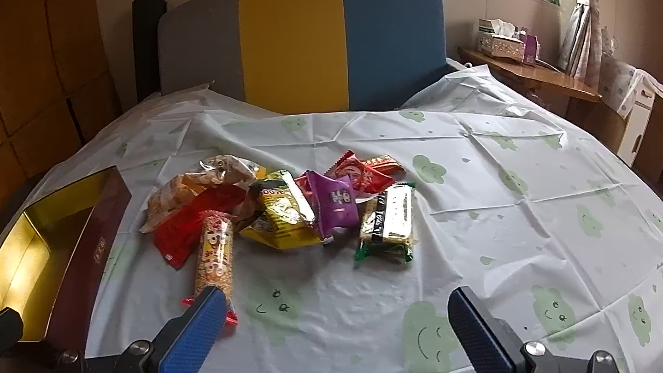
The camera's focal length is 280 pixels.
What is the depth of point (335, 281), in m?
0.232
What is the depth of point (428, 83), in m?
0.935
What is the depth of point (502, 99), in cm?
61.6
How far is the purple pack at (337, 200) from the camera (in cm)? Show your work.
True span ≈ 3.8 cm
Endpoints: (313, 205), (354, 197)
Span in the image = √((354 − 313)² + (205 − 197)²) = 42 px
Depth = focal length × true span ÷ span in the image = 280 × 3.8 ÷ 42 = 25.3 cm
